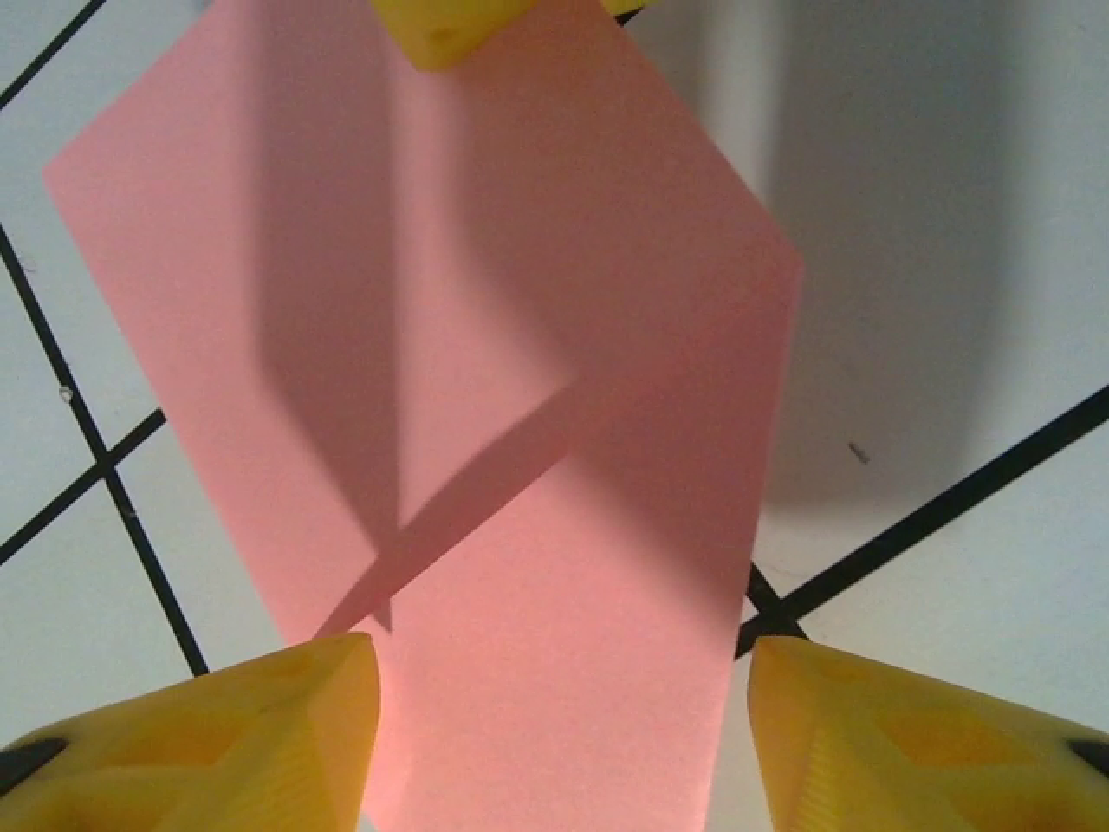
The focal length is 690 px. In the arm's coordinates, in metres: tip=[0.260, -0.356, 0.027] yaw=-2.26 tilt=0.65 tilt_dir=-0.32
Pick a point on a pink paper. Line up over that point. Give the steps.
Pink paper: at (463, 312)
Spot straight below the gripper: (571, 661)
Error right in the picture ≈ -0.014 m
Error up in the picture ≈ 0.050 m
Picture right, in the arm's axes = (cos(yaw), sin(yaw)) = (cos(-2.26), sin(-2.26)) = (-0.636, -0.772)
Picture up, in the arm's axes = (-sin(yaw), cos(yaw)) = (0.772, -0.636)
Move = error right × picture right + error up × picture up = -0.014 × (-0.636, -0.772) + 0.050 × (0.772, -0.636) = (0.048, -0.021) m
New position = tip + move = (0.260, -0.356) + (0.048, -0.021) = (0.308, -0.377) m
Length of the move = √(0.048² + (-0.021)²) = 0.052 m
Lined up to begin with (within 0.02 m)? 0.052 ≥ 0.02, so no
